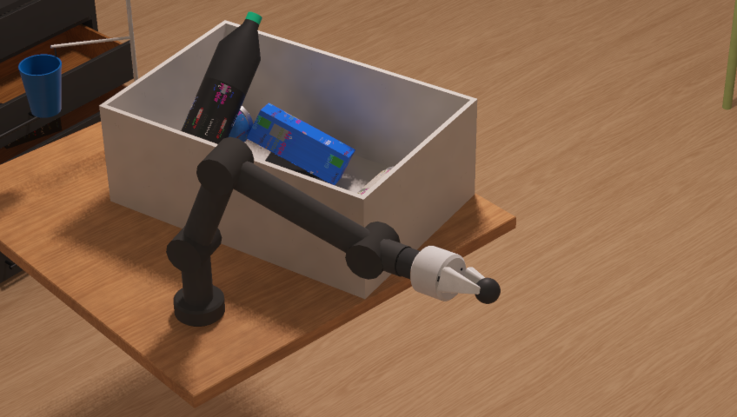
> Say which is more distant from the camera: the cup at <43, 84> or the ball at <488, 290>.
cup
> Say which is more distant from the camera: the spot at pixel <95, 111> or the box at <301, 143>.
spot at pixel <95, 111>
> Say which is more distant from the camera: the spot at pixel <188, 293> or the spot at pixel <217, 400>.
spot at pixel <217, 400>
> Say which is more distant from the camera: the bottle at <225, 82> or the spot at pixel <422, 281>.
bottle at <225, 82>
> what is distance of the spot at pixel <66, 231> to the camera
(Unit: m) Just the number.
3.32
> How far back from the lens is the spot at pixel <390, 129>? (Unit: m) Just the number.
3.43
